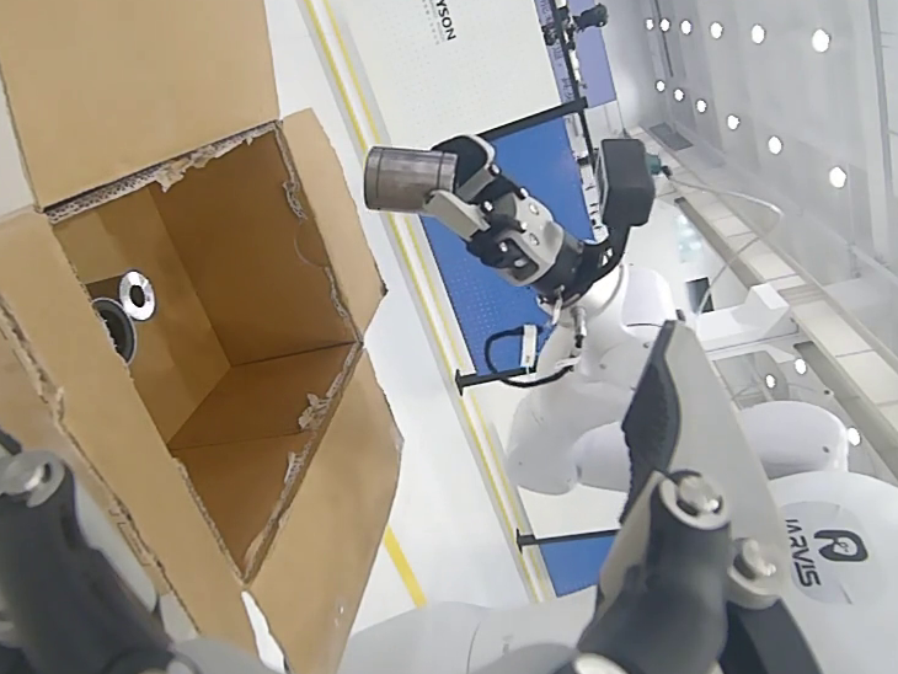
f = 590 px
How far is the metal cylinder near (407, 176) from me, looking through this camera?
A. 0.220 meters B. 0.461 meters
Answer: B
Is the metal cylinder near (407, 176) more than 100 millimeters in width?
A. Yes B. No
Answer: B
